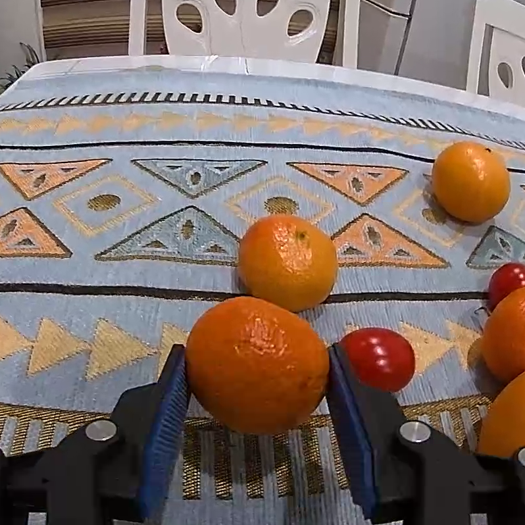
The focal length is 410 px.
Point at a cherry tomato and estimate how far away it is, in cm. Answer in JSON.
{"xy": [381, 357], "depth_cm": 14.2}
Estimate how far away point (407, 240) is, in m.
0.223
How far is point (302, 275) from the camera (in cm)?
16.5
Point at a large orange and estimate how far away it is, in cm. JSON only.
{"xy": [256, 363], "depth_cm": 10.1}
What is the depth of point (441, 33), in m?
0.963
